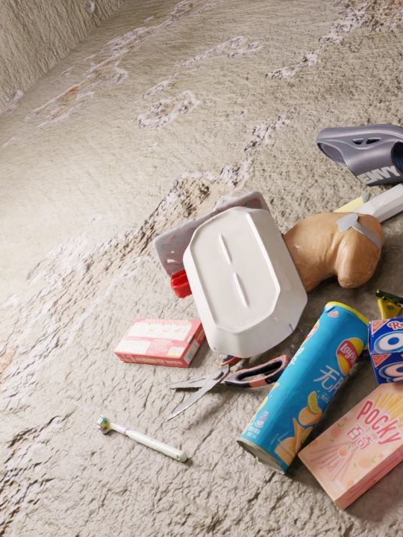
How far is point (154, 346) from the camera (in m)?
1.08
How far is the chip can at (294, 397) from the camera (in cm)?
83.7
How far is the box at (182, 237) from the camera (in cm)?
110.4
